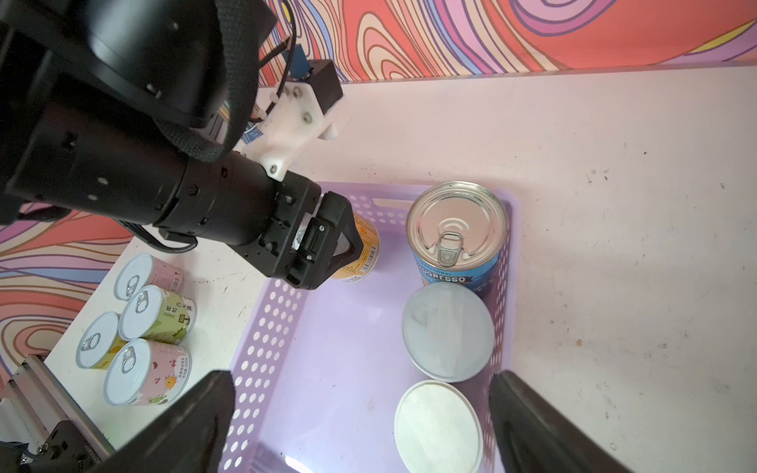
[INFO] distance, fingertips to the taller blue-labelled can at 457,229: 6.9 inches.
